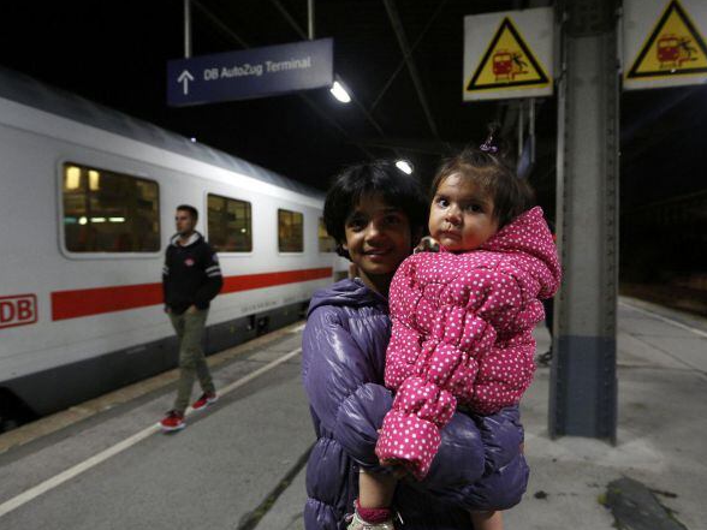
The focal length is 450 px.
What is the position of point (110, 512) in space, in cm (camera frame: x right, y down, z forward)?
(-147, 149, 265)

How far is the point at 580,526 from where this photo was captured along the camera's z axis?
2.47m

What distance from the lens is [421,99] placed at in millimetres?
10443

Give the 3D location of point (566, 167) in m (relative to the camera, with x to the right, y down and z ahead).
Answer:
(1.66, -0.76, 3.50)

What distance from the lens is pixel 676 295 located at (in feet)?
50.2

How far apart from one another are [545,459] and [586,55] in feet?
10.1

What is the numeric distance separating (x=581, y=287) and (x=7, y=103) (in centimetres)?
481

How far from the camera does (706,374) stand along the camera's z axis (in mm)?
5438

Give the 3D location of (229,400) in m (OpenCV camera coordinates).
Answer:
(-1.29, 1.40, 4.56)

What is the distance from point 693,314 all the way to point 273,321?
35.2ft

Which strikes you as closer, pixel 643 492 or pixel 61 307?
pixel 643 492

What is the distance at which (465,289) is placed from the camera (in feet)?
3.23

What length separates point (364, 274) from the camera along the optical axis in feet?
4.11

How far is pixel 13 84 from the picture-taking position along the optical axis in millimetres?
3730

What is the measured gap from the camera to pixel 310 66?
512 centimetres

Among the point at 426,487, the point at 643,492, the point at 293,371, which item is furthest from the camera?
the point at 293,371

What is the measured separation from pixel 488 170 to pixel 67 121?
14.1 feet

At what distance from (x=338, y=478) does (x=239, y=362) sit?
207 inches

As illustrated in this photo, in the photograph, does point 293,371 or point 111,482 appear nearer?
point 111,482

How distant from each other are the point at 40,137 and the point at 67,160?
289mm

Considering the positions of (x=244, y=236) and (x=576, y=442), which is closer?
(x=576, y=442)

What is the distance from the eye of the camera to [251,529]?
2.50 meters

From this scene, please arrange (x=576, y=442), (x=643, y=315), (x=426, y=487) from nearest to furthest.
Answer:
(x=426, y=487)
(x=576, y=442)
(x=643, y=315)
